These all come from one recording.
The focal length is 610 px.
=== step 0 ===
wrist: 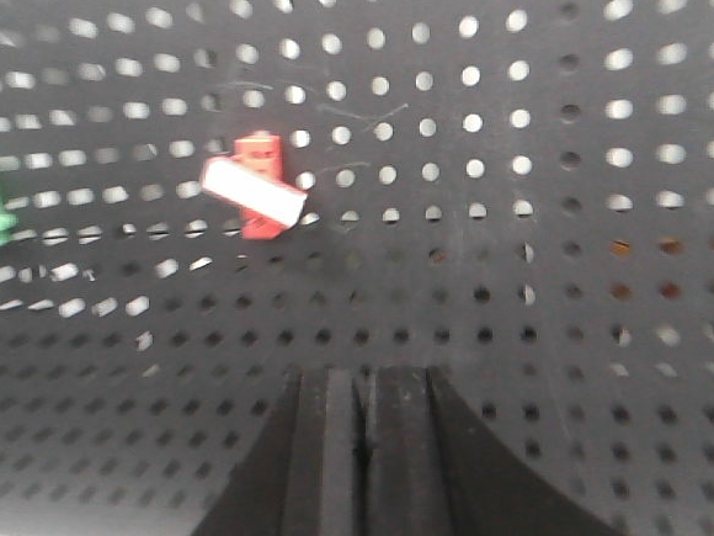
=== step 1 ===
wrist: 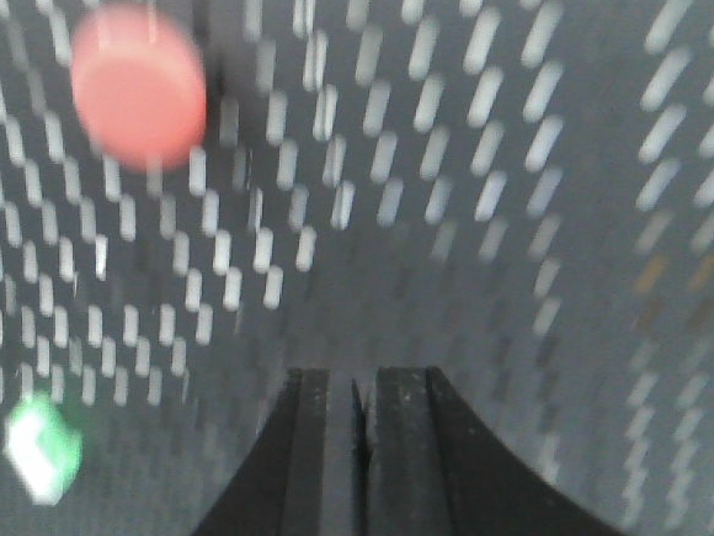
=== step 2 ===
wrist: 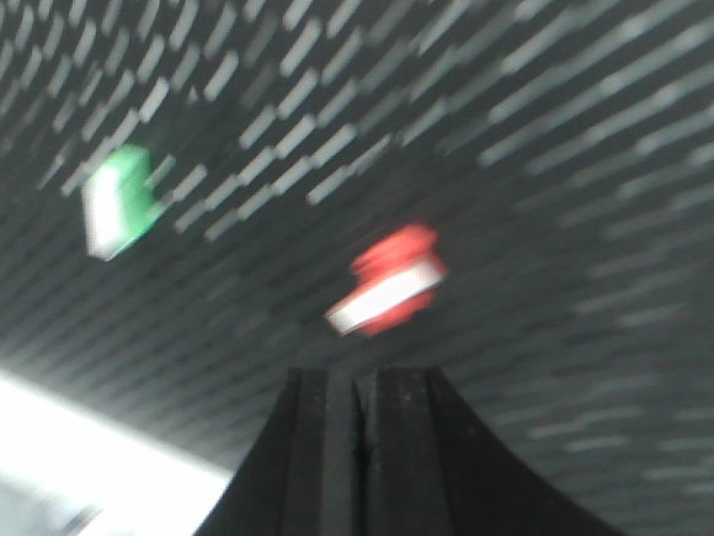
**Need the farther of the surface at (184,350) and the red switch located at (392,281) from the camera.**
The surface at (184,350)

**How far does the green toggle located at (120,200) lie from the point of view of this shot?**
28 cm

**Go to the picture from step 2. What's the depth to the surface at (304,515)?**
7 cm

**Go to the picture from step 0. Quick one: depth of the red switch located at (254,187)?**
22 cm

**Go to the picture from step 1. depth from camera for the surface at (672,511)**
24 cm

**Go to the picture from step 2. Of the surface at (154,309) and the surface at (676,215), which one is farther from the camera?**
The surface at (154,309)

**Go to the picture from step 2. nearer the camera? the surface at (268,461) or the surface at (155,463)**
The surface at (268,461)

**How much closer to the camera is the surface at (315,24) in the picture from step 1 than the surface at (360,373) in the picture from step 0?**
8 cm

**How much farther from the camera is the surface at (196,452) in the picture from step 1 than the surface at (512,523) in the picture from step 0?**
21 cm

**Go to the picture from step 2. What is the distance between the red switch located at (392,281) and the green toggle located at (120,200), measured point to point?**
13 cm

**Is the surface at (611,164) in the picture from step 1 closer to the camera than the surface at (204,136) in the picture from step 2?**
Yes

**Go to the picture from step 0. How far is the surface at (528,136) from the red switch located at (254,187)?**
10 cm

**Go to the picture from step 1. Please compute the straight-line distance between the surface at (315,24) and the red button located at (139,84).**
5 cm

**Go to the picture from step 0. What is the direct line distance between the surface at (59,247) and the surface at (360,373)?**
14 cm

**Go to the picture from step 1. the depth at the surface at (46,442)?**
27 cm

